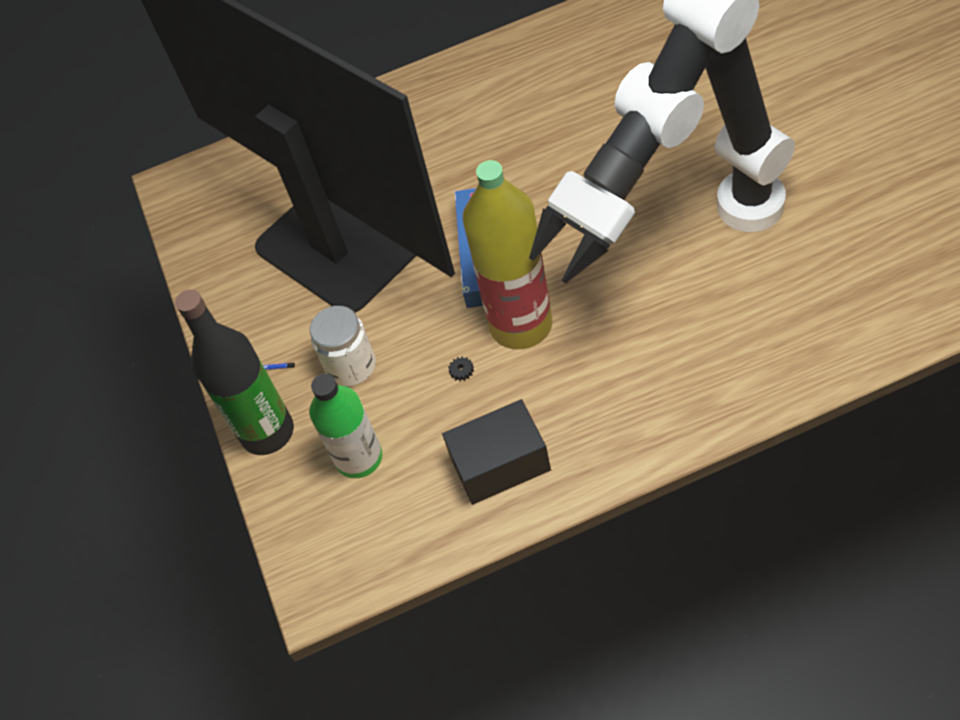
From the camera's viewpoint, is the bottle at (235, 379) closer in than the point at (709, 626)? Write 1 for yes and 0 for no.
1
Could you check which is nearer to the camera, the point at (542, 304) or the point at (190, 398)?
point at (542, 304)
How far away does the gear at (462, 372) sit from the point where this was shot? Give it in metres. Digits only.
1.58
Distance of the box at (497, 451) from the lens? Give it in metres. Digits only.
1.44
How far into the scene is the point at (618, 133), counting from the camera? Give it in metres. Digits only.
1.37
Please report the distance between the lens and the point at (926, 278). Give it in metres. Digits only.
1.56
